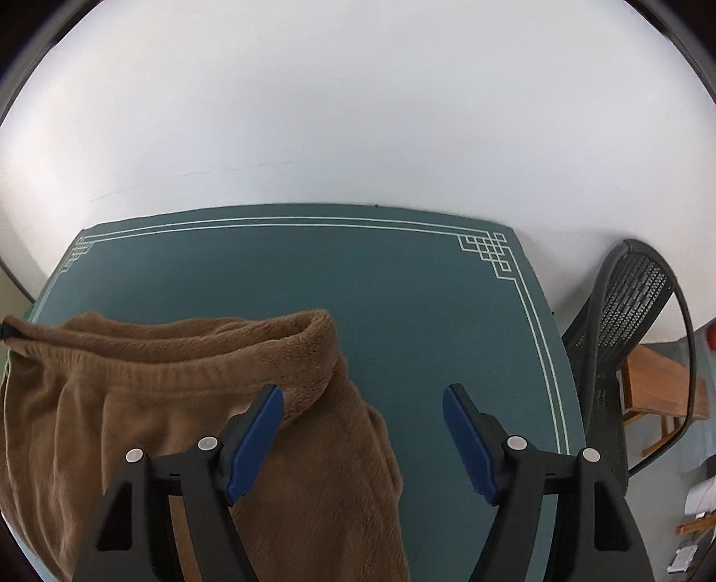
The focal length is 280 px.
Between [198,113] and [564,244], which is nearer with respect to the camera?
[198,113]

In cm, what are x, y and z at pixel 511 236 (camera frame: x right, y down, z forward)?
(21.6, -9.6, 33.7)

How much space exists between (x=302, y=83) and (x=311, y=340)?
10.64 inches

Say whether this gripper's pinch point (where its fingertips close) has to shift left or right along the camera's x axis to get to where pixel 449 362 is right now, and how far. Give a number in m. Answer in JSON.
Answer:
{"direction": "right", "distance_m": 0.079}

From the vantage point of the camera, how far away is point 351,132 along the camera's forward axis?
0.277 metres

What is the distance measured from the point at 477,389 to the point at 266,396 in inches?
7.22

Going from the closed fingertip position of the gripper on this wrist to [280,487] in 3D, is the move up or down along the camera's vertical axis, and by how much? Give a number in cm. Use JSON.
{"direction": "down", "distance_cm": 8.3}

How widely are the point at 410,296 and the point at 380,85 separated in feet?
0.766

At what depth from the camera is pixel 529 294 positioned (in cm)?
27.7

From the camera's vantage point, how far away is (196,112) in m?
0.233

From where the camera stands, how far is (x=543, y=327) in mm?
251

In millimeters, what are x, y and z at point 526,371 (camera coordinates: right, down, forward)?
(161, 64, 222)

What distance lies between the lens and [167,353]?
0.595 feet

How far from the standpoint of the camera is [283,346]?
0.172 metres

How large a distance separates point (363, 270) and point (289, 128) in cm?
19.3

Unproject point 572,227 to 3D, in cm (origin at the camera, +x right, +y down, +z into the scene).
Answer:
(36.8, -13.2, 35.3)

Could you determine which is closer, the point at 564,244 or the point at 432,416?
the point at 432,416

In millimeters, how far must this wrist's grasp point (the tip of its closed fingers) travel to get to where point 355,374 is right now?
92

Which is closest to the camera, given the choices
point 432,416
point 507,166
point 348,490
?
point 348,490

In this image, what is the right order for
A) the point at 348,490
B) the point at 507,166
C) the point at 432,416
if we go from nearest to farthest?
the point at 348,490 → the point at 432,416 → the point at 507,166

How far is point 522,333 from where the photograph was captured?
0.807 feet

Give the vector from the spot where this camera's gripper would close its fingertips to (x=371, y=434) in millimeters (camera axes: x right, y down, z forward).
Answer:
(8, 48, 36)

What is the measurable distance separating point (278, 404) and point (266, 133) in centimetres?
30.7

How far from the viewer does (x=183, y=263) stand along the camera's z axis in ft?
0.912

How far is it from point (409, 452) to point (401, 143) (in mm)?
320

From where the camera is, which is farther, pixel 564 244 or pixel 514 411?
pixel 564 244

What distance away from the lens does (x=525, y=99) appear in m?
0.213
